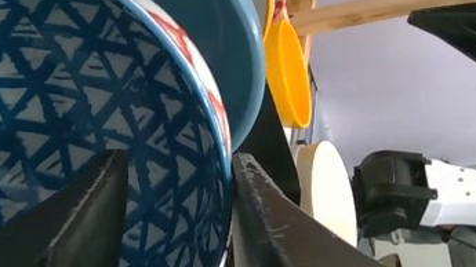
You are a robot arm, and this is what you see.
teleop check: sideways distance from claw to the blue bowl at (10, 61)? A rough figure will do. Left: 52mm
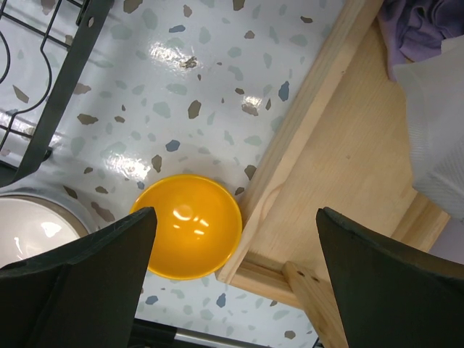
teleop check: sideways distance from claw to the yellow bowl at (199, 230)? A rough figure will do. Left: 41mm
